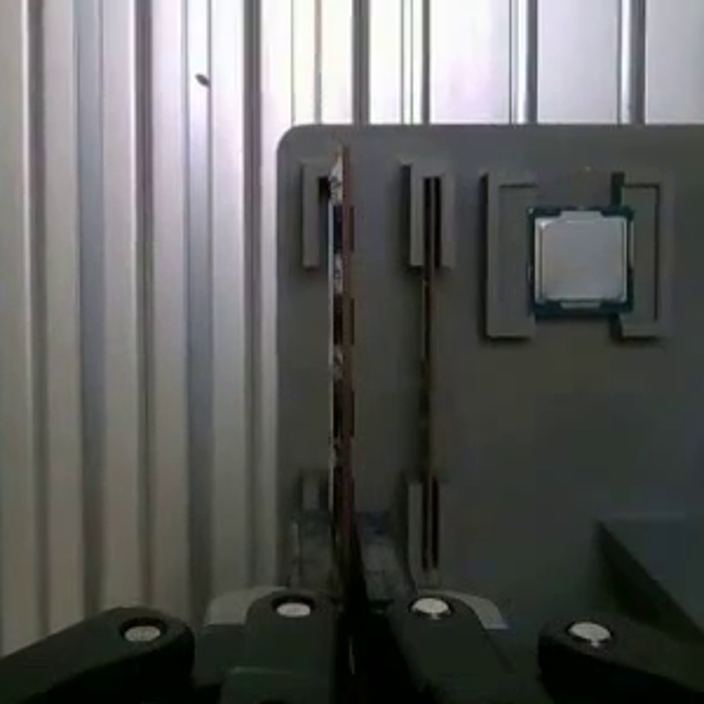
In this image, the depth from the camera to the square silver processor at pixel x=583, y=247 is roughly 32 centimeters.
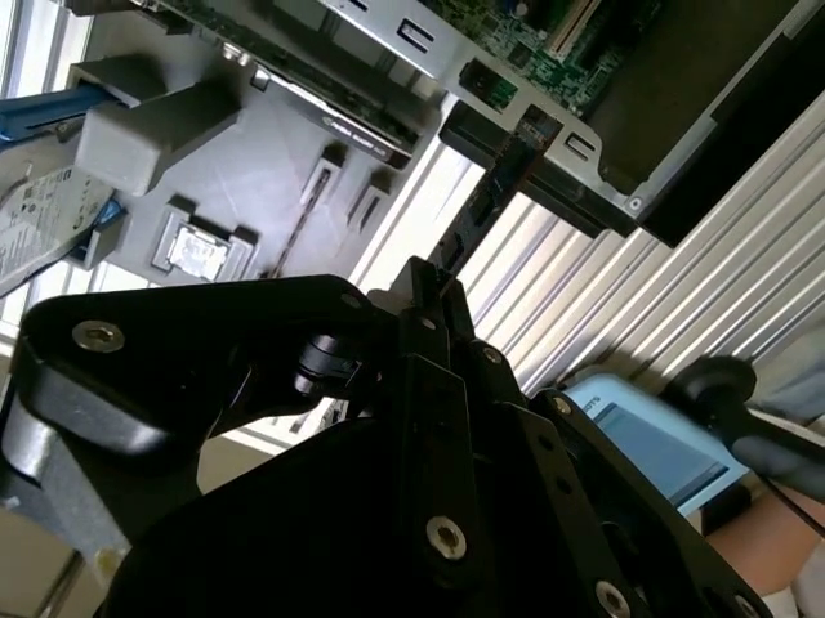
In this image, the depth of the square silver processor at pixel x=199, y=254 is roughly 37 centimeters.
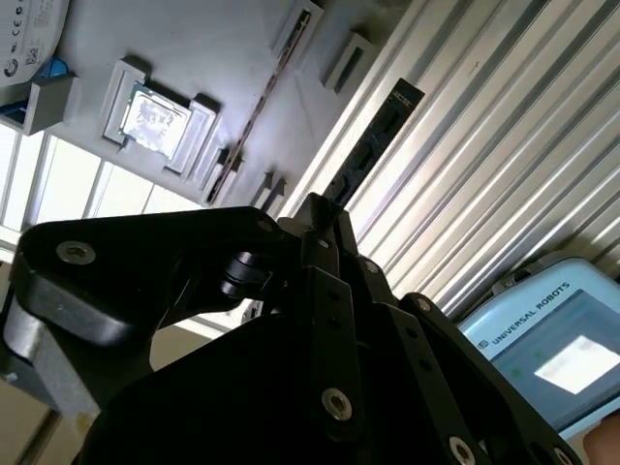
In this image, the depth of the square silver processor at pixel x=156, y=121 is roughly 25 centimeters.
